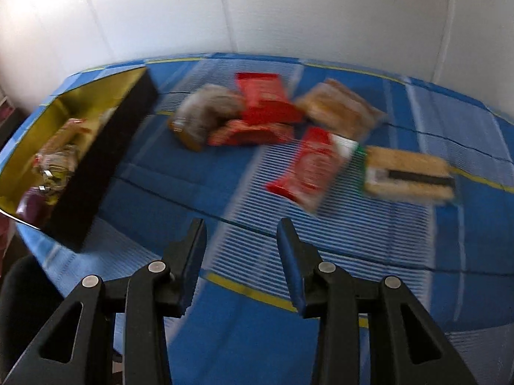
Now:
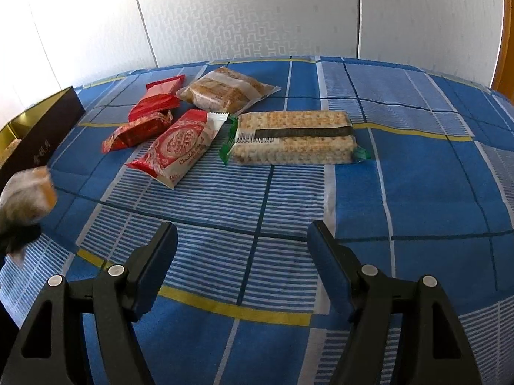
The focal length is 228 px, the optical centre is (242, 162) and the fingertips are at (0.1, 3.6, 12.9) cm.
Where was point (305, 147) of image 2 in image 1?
[421, 192]
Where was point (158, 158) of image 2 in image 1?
[300, 185]
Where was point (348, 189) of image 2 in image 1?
[442, 229]
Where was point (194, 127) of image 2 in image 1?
[327, 153]
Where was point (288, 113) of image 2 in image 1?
[408, 154]
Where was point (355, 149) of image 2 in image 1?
[452, 199]
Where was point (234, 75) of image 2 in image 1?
[349, 93]
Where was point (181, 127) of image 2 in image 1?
[314, 150]
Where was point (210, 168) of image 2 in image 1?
[344, 198]
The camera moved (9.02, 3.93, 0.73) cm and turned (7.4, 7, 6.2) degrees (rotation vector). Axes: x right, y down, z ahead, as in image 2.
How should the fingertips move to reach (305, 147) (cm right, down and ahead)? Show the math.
Match in image 1: (421, 192)
Lens distortion: too large to triangulate
Estimated depth: about 15.0 cm
Right of the camera: about 4.3 cm
Down from the camera: about -1.0 cm
From the fingertips = (right, down, depth) - fingertips = (4.3, -1.0, 15.0) - (0.1, 3.6, 12.9) = (4.2, -4.6, 2.1) cm
Is that point where the fingertips would close? no
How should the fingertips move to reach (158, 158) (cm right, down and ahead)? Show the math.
Match in image 1: (300, 185)
Lens distortion: small
With the camera's turn undone = (300, 185) rotated by (-7.4, -7, -6.2) degrees = (276, 209)
Disparity in x = 276 - 158 = 118 px
Pixels from centre = 276 - 242 = 34 px
Depth = (focal length * move right - pixels from centre * move ahead) / disparity = (228 * 9.02 - 34 * 0.73) / 118 = (2056.56 - 24.82) / 118 = 2031.74 / 118 = 17.2 cm
Right of the camera: about -6.6 cm
Down from the camera: about -0.4 cm
From the fingertips = (right, down, depth) - fingertips = (-6.6, -0.4, 17.2) - (0.1, 3.6, 12.9) = (-6.7, -4.0, 4.3) cm
Is that point where the fingertips would close? no
